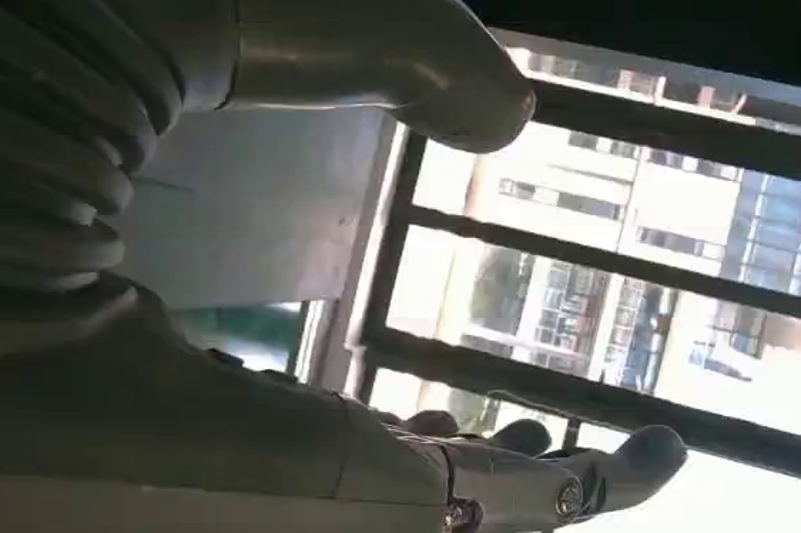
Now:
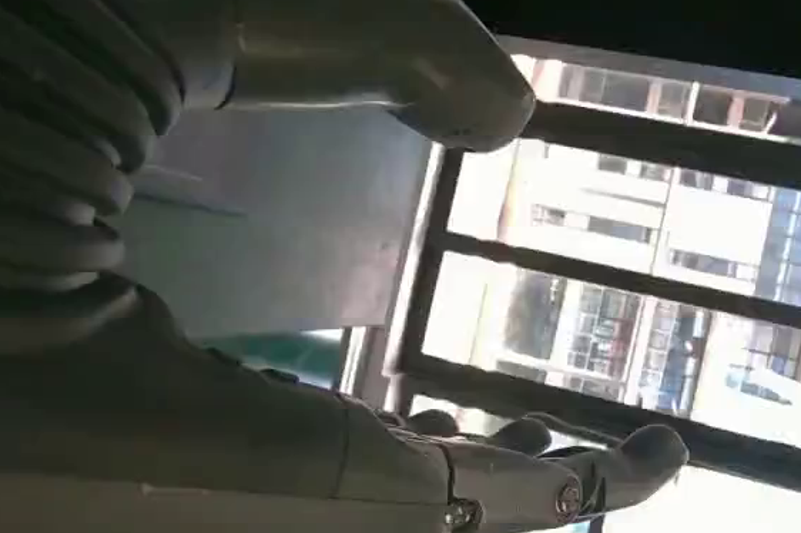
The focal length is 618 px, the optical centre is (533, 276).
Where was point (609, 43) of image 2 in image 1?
[557, 33]
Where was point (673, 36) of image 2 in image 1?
[619, 28]
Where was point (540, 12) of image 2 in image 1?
out of view
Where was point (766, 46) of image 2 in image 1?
[707, 41]
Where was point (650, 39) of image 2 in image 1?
[597, 30]
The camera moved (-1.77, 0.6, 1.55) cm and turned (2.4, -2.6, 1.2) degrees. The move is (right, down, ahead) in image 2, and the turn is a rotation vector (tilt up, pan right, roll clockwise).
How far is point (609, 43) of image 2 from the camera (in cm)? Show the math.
Match in image 1: (557, 33)
Lens distortion: small
With the camera's turn undone = (557, 33) rotated by (-2.4, 2.6, -1.2) degrees = (580, 61)
Shift in x = 580 - 609 = -29 px
Pixels from centre = 580 - 533 = 47 px
Depth = (focal length · move right - pixels from centre · move ahead) / shift = (618 · (-1.77) - 47 · 1.55) / (-29) = (-1093.86 - 72.85) / (-29) = -1166.71 / (-29) = 40.2 cm
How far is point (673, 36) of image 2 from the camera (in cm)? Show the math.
Match in image 1: (619, 28)
Lens distortion: small
With the camera's turn undone = (619, 28) rotated by (-2.4, 2.6, -1.2) degrees = (641, 54)
Shift in x = 641 - 673 = -32 px
Pixels from centre = 641 - 533 = 108 px
Depth = (focal length · move right - pixels from centre · move ahead) / shift = (618 · (-1.77) - 108 · 1.55) / (-32) = (-1093.86 - 167.4) / (-32) = -1261.26 / (-32) = 39.4 cm
